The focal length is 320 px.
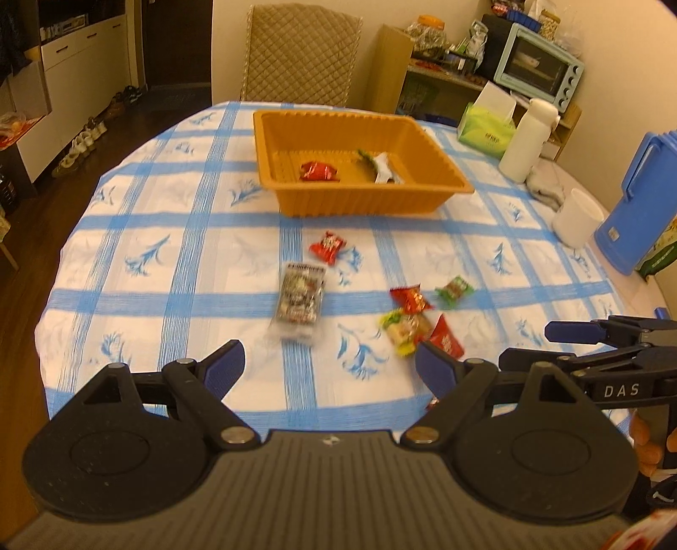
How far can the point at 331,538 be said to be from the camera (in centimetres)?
3.4

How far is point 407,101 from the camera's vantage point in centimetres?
132.2

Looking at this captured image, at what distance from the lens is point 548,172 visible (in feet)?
2.212

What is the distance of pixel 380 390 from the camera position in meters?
0.264

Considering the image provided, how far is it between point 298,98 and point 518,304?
1134 millimetres

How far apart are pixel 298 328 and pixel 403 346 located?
3.94 inches

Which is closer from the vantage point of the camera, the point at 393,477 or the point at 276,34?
the point at 393,477

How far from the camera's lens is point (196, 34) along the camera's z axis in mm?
2096

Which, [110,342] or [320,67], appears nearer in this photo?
[110,342]

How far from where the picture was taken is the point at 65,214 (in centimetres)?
128.9

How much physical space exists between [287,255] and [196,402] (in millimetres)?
282

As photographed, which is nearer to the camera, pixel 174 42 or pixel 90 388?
pixel 90 388

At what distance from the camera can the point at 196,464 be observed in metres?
0.048

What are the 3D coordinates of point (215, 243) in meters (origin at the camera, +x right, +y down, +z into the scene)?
(-0.131, -0.027, 0.341)

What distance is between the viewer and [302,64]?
3.402ft

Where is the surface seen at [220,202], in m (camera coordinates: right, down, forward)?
(-0.143, -0.084, 0.386)

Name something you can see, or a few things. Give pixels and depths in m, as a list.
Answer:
- white-wrapped snack (387, 168): 0.453 m
- white thermos (529, 140): 0.499 m
- tablecloth (169, 212): 0.363 m
- quilted chair (303, 53): 1.007 m
- orange tray (360, 199): 0.375 m
- red snack (318, 171): 0.403 m

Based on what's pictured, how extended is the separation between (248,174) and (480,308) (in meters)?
0.359
